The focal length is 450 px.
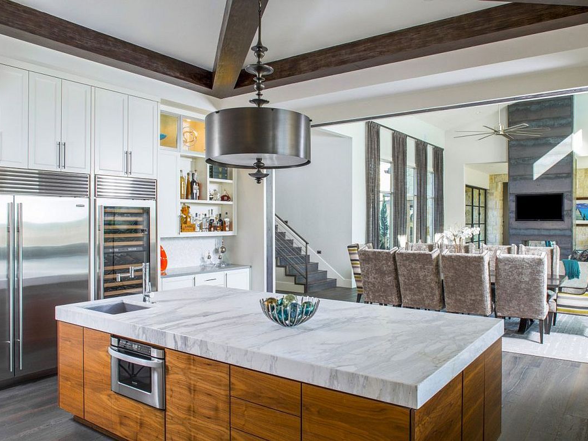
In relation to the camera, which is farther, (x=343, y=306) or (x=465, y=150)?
(x=465, y=150)

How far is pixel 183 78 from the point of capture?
483 centimetres

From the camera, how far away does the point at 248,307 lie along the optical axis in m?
2.82

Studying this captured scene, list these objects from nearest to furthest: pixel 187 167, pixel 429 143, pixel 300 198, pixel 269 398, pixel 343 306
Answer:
pixel 269 398 < pixel 343 306 < pixel 187 167 < pixel 300 198 < pixel 429 143

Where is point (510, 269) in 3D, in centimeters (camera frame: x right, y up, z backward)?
(232, -52, -473)

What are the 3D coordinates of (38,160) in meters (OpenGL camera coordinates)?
(-2.17, 0.51, -3.82)

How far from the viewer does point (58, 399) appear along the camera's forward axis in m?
3.18

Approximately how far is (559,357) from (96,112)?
16.6ft

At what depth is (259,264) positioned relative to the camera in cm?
591

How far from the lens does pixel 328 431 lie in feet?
5.48

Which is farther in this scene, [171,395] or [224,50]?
[224,50]

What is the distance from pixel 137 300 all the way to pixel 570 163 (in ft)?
31.7

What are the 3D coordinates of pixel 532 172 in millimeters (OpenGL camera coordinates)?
(5343, 1070, -9903)

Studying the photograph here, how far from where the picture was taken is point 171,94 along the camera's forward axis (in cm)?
501

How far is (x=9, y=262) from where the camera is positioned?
3.61 metres

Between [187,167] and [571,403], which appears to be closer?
[571,403]

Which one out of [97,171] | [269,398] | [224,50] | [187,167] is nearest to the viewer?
[269,398]

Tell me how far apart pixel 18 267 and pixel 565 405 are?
172 inches

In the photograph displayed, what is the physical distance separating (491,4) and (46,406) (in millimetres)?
4496

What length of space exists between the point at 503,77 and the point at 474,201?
9760 mm

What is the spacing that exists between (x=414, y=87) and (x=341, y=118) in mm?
1020

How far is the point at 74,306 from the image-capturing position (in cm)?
294

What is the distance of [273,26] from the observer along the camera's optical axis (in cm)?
380
